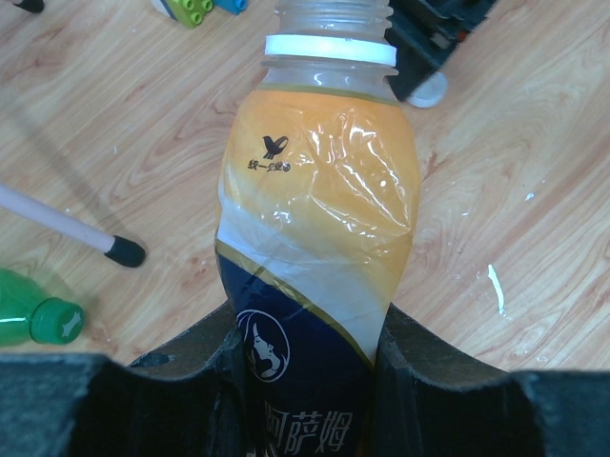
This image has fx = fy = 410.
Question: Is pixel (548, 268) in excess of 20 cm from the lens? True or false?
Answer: true

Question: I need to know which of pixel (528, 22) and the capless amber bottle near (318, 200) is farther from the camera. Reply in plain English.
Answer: The farther one is pixel (528, 22).

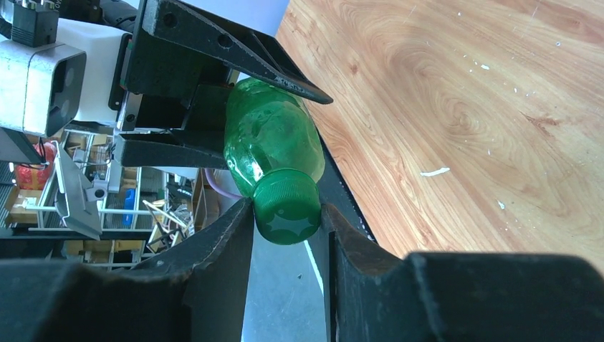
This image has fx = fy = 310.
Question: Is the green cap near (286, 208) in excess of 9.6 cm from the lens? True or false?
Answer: true

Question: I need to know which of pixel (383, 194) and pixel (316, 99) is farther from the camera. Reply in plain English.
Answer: The farther one is pixel (383, 194).

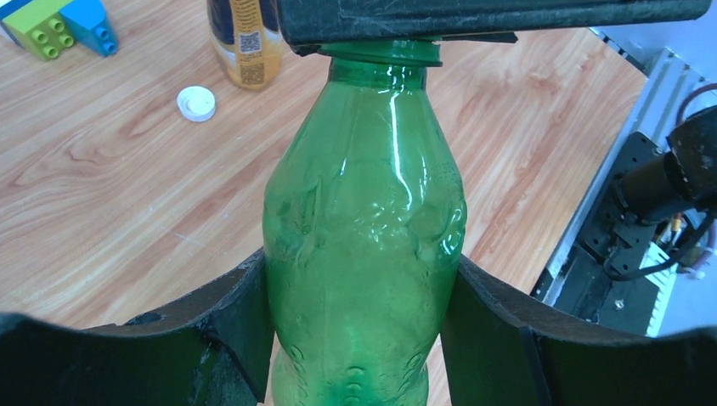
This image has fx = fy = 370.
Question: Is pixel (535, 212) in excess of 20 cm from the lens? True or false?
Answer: true

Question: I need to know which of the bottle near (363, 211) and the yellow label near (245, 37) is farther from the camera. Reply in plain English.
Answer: The farther one is the yellow label.

